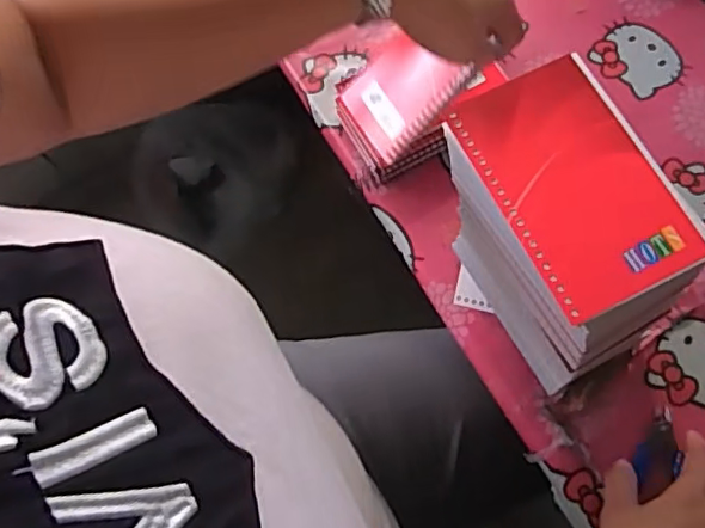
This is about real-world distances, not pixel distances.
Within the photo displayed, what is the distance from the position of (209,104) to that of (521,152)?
1062mm

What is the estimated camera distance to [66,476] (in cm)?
21.5

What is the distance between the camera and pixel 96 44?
38.4cm

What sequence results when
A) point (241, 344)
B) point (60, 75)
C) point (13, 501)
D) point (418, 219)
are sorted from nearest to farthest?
point (13, 501), point (241, 344), point (60, 75), point (418, 219)

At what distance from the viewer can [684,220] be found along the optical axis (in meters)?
0.313

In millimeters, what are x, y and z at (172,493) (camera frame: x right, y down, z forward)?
(-55, 72, 231)

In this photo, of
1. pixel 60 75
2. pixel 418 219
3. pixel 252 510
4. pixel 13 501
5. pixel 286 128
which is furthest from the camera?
pixel 286 128

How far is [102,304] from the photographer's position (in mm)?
254

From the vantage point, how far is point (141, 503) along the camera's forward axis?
225 millimetres

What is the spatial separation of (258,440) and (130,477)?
0.166ft

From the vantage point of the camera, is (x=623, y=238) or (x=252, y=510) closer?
(x=252, y=510)

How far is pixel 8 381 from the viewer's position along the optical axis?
0.217 meters

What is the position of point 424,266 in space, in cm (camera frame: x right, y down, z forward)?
(6.2, 0.2, 57.0)

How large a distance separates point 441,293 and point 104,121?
0.922 feet

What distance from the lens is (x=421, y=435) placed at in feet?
1.766

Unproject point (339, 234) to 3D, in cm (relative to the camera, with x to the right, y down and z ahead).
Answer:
(-2.1, -6.0, 137.3)

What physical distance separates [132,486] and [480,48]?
0.340 meters

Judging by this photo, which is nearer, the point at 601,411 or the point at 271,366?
the point at 271,366

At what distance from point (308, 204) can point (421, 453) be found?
0.882 m

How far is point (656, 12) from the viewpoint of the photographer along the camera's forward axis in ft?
2.019

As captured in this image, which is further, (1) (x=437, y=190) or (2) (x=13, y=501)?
(1) (x=437, y=190)

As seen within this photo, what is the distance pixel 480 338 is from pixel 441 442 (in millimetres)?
86

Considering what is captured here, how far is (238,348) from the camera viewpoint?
281 mm
